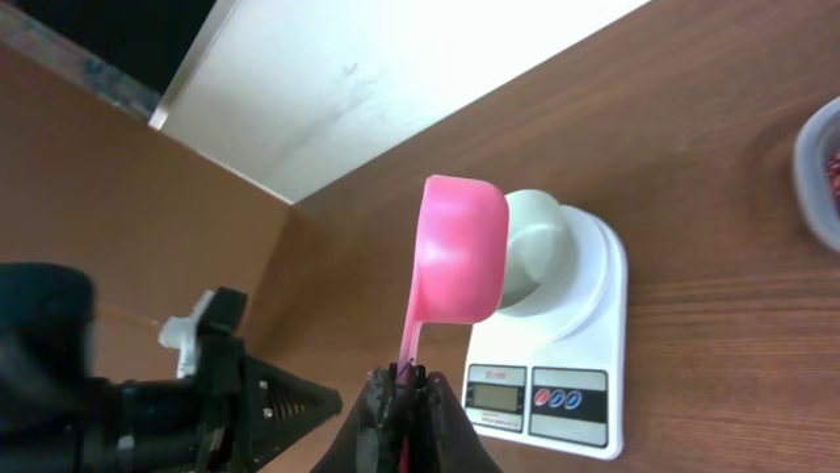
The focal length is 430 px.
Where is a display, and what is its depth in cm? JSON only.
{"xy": [496, 398], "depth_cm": 39.2}
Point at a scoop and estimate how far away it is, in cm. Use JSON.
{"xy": [462, 225], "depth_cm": 11.1}
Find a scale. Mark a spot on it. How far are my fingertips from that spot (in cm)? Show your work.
Where the fingertips would meet: at (415, 392), depth: about 9.5 cm
Scale: at (544, 380), depth: about 36.4 cm
Forward = object depth - fingertip depth = 36.4 - 9.5 = 26.9 cm
Right of the fingertips: about 10.9 cm
Down from the fingertips: about 8.9 cm
Total distance = sqrt(forward^2 + right^2 + down^2) = sqrt(26.9^2 + 10.9^2 + 8.9^2) = 30.4 cm
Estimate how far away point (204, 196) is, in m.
1.026
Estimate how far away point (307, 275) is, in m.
0.880
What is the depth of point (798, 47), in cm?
36.1
